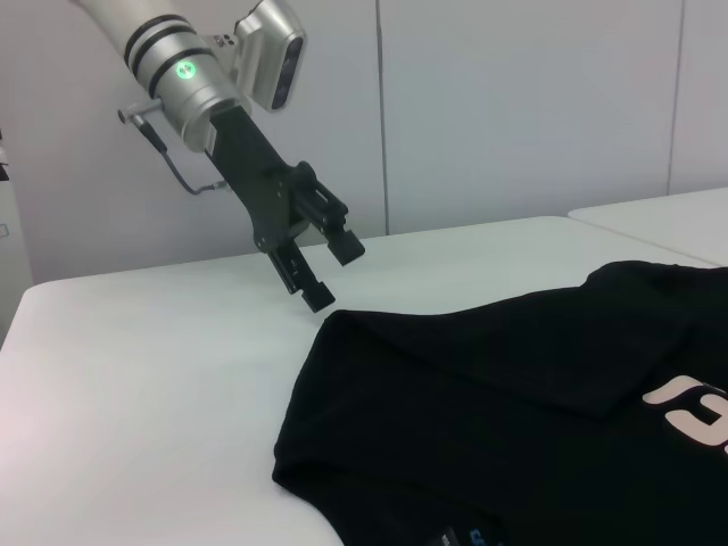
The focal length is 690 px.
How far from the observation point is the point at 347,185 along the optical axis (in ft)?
2.652

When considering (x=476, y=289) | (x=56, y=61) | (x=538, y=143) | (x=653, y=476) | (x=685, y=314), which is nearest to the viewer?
(x=653, y=476)

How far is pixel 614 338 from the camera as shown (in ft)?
1.488

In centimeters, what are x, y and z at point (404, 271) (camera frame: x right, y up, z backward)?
(3.1, 0.3, -64.8)

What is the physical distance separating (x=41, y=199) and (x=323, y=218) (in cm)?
39.5

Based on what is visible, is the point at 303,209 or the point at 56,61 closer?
the point at 303,209

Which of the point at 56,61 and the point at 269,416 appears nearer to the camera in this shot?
the point at 269,416

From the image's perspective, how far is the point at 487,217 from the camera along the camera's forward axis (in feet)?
2.843

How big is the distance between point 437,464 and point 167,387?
0.631 ft

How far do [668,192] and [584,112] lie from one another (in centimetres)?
17.7

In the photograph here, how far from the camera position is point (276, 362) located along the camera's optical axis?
0.466 meters

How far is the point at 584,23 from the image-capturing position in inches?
32.20

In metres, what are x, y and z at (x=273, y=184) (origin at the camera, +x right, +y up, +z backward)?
(-0.069, 0.064, -0.489)

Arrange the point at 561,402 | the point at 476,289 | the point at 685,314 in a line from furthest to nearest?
1. the point at 476,289
2. the point at 685,314
3. the point at 561,402

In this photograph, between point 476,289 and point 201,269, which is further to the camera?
point 201,269

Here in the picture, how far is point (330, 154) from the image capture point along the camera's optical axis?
79.2 cm

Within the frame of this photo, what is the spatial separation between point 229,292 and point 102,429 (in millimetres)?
236

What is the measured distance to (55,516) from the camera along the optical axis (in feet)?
1.029

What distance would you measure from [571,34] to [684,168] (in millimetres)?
250

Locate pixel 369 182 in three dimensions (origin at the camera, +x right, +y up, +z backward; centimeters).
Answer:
(-0.2, 10.9, -81.3)

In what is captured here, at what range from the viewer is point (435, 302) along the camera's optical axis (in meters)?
0.562

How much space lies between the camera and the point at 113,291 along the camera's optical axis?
0.633 meters

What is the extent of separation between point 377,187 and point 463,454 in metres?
0.518
